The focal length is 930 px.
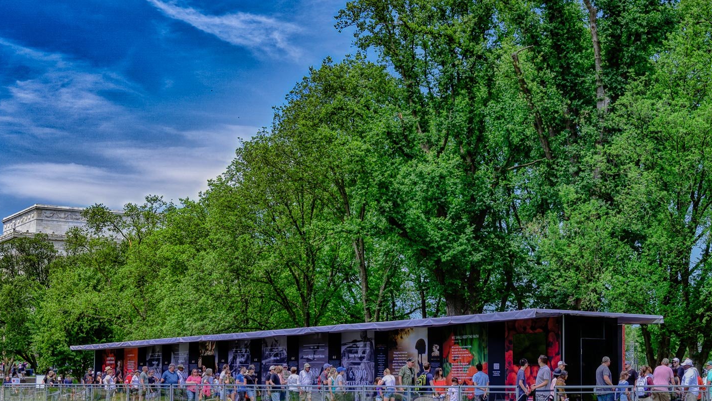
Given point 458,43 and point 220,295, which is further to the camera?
point 220,295

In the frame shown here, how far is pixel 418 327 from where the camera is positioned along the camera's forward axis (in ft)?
90.8

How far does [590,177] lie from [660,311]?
5681 mm

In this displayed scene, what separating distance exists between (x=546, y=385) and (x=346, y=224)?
2176cm

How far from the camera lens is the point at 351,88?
4546cm

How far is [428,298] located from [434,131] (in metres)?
12.9

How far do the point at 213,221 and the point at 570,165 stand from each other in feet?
74.5

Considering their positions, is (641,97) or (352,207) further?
(352,207)

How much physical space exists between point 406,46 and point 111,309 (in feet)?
109

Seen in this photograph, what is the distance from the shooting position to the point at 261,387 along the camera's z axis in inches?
1170

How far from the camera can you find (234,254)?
49799 millimetres

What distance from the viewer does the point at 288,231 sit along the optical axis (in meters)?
50.9

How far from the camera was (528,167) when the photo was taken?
4122 centimetres

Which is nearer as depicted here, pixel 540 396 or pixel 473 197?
pixel 540 396

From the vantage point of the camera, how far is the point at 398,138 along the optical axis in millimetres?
43024

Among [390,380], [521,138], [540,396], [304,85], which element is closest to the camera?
[540,396]

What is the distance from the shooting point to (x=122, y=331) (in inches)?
2602

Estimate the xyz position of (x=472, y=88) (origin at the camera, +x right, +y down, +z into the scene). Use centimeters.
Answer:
(532, -510, 4245)

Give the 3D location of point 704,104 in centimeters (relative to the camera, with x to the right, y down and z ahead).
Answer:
(1291, -356, 3395)

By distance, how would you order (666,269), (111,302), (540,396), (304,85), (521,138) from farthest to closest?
(111,302) > (304,85) > (521,138) > (666,269) > (540,396)

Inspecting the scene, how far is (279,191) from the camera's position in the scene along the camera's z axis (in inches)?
1937

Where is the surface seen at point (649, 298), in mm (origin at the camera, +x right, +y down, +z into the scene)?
(10459, 3504, 32684)

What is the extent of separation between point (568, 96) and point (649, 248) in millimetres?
8039
